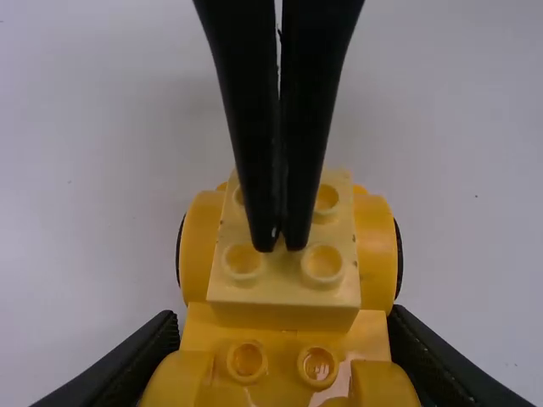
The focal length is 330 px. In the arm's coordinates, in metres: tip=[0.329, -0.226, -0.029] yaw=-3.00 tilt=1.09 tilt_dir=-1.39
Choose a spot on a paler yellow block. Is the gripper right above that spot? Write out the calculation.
Paler yellow block: pixel (284, 284)
Spot straight below the gripper: (280, 326)
Error right in the image ≈ 0.004 m
Error up in the image ≈ -0.001 m
Image right, in the arm's axes = (cos(yaw), sin(yaw)) = (cos(-3.00), sin(-3.00)) = (-0.990, -0.141)
Image up, in the arm's axes = (-sin(yaw), cos(yaw)) = (0.141, -0.990)
Move = error right * image right + error up * image up = 0.004 * (-0.990, -0.141) + (-0.001) * (0.141, -0.990) = (-0.004, 0.000) m
New position = tip + move = (0.329, -0.226) + (-0.004, 0.000) = (0.325, -0.226) m
Distance to move = sqrt((-0.004)^2 + 0.000^2) = 0.004 m
Lined up (within 0.02 m)? 0.004 < 0.02, so yes
